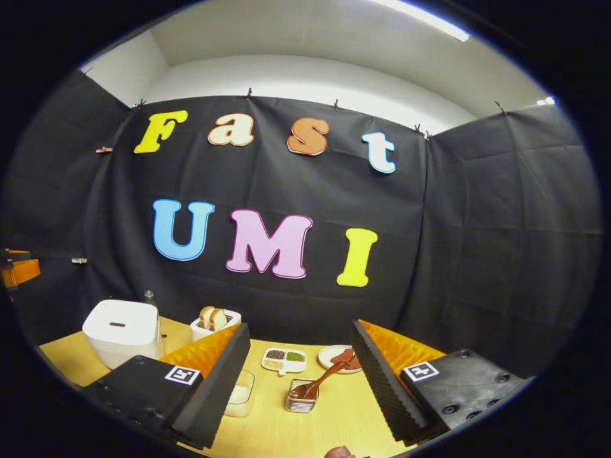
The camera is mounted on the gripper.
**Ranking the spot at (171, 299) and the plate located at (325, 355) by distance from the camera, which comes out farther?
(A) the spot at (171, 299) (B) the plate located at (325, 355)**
A

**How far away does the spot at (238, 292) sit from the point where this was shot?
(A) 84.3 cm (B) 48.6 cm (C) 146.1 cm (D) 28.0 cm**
A

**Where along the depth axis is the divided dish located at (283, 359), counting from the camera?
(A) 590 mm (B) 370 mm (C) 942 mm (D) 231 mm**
A

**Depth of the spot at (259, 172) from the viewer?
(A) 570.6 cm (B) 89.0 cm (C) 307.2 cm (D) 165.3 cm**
B

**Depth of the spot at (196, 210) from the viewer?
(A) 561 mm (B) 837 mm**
B

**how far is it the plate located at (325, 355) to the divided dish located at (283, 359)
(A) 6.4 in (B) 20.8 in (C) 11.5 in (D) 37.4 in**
A

